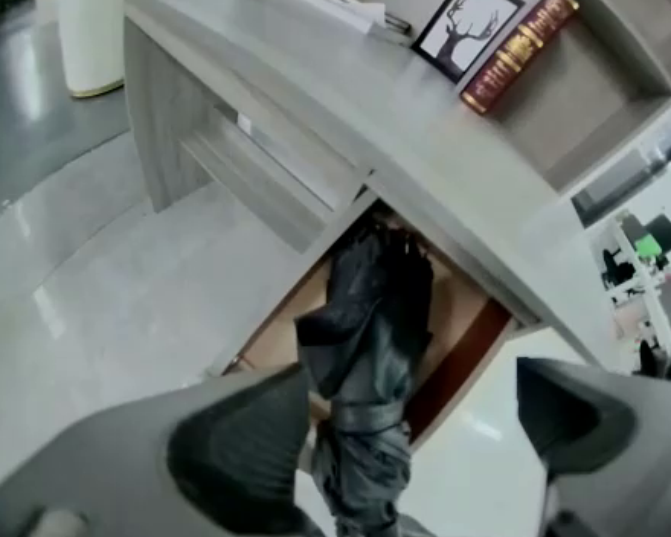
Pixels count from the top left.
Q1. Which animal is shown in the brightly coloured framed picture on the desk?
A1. The picture is black and white; it shows an antlered deer

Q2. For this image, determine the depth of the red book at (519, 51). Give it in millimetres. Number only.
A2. 168

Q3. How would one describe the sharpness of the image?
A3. Somewhat soft and blurry

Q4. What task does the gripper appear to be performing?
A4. Moving a folded umbrella into or out of a drawer

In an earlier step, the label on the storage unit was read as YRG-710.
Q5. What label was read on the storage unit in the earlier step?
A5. The label on the storage unit was read as YRG-710.

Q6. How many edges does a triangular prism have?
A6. Nine edges

